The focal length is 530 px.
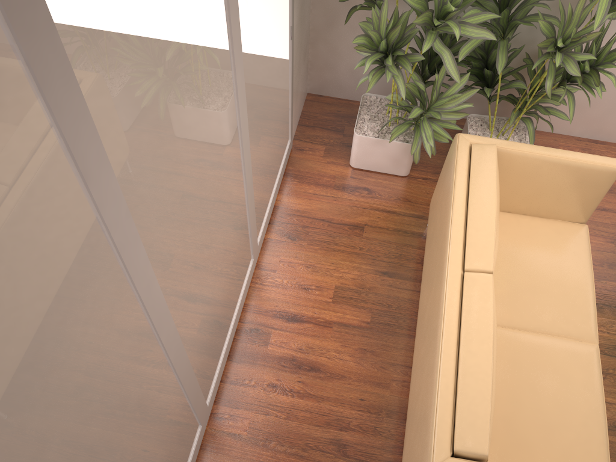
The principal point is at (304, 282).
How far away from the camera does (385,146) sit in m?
3.50

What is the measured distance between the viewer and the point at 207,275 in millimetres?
2234

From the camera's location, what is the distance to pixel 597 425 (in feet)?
7.83

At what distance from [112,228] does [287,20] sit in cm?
205

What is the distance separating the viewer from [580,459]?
2.31 meters

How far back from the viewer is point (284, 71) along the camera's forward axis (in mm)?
3041

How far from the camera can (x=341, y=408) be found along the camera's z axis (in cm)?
283

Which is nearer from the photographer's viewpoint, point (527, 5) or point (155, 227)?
point (155, 227)

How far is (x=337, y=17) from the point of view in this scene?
3.55 m

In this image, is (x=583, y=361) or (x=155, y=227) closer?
(x=155, y=227)

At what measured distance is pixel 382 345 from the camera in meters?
3.03

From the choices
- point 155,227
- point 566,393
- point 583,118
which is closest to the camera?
point 155,227

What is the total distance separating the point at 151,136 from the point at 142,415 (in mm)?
910

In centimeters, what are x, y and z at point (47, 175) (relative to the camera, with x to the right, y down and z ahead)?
(-48, -20, 99)

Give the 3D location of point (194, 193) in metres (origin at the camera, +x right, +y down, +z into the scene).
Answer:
(-0.38, -0.31, 1.85)

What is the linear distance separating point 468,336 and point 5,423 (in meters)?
1.69

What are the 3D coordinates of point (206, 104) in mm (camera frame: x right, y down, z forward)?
(-332, -601, 1797)

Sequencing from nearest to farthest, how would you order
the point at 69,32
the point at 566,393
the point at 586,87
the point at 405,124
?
the point at 69,32 < the point at 566,393 < the point at 586,87 < the point at 405,124

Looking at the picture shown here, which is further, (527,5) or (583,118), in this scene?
(583,118)

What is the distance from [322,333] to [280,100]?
4.47 ft

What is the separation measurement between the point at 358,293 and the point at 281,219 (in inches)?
28.7

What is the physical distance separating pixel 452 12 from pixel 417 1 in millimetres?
189

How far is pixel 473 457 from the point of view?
193 centimetres
